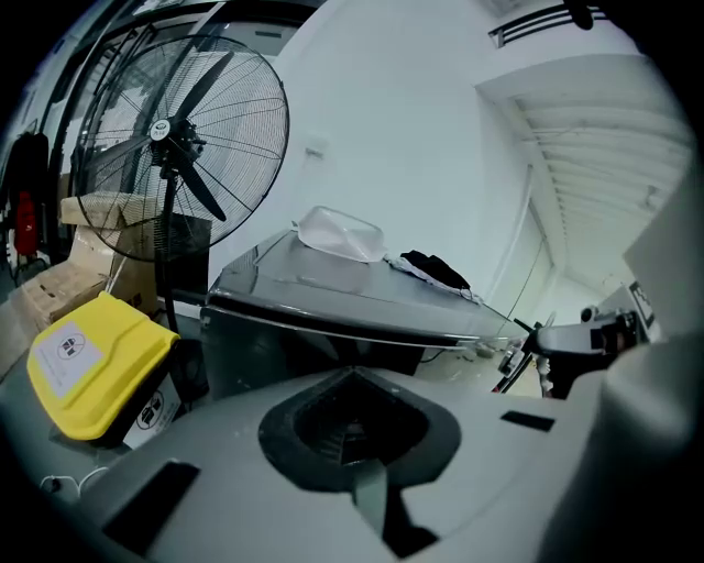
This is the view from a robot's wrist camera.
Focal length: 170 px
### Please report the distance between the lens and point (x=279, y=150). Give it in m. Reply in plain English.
The range from the camera to point (x=279, y=150) is 0.433 m.

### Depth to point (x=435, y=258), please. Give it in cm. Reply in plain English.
Point (x=435, y=258) lies at roughly 55.3 cm from the camera.

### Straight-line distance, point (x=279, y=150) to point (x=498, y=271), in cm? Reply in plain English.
The direct distance between point (x=279, y=150) and point (x=498, y=271) works out to 204.7 cm.

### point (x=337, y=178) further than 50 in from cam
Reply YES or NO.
NO

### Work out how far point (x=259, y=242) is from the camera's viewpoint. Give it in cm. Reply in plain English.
The z-distance from the camera to point (x=259, y=242) is 73.2 cm.

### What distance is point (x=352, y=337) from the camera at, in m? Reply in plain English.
Relative to the camera, point (x=352, y=337) sits at a depth of 0.116 m.

